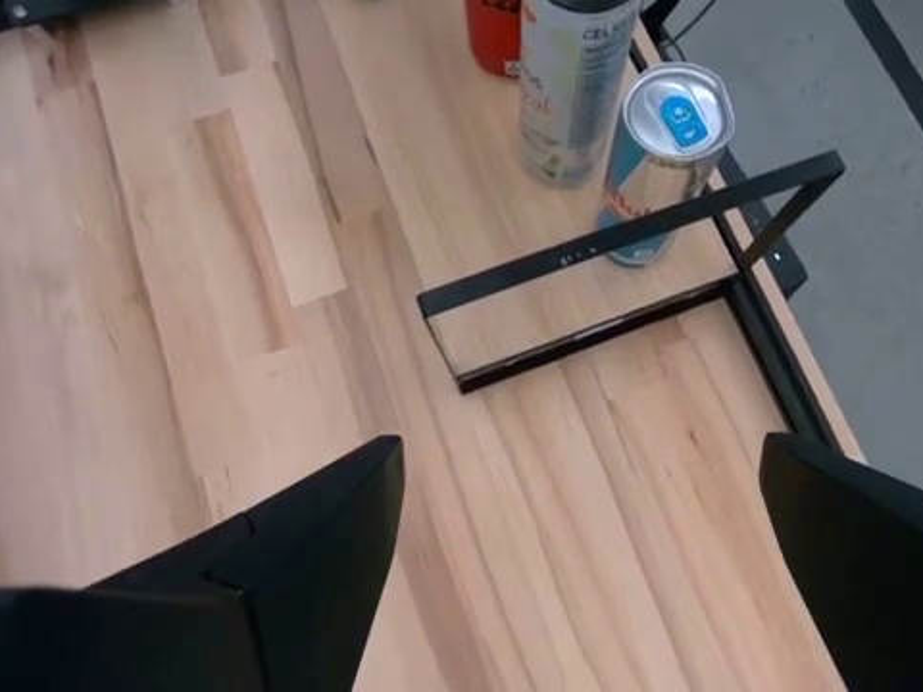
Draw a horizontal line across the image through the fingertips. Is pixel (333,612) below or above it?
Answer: below
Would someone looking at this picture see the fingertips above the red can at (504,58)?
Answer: no
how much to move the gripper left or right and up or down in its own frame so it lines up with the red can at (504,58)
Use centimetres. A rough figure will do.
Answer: left: 3 centimetres and up: 9 centimetres
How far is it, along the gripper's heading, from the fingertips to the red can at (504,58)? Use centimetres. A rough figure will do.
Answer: approx. 36 centimetres
